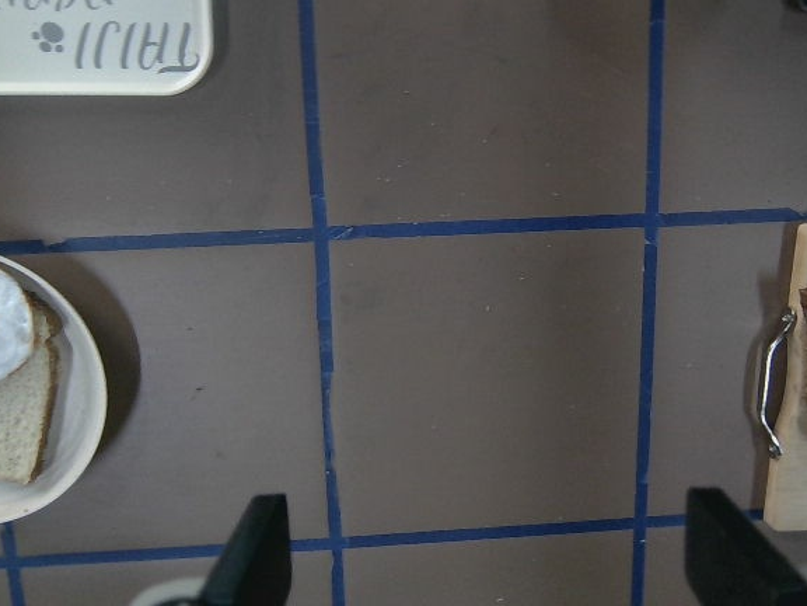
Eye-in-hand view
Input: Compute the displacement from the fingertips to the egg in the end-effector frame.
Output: You'd move 29.8 cm to the left, 0.2 cm up and 27.3 cm forward.
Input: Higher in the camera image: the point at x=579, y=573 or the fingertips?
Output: In the camera image, the fingertips appear higher than the point at x=579, y=573.
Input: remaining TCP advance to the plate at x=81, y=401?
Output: Looks like 30.0 cm.
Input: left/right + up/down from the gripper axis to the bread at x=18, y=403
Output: To center the bread at x=18, y=403 on the tool axis, the gripper moves 30.3 cm to the left and 6.8 cm down.
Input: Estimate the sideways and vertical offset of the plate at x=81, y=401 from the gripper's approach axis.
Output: The sideways and vertical offset from the gripper's axis to the plate at x=81, y=401 is 26.6 cm to the left and 7.1 cm down.
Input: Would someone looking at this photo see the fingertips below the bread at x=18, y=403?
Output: Yes.
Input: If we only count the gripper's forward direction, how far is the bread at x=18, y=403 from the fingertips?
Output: Roughly 28.6 cm.
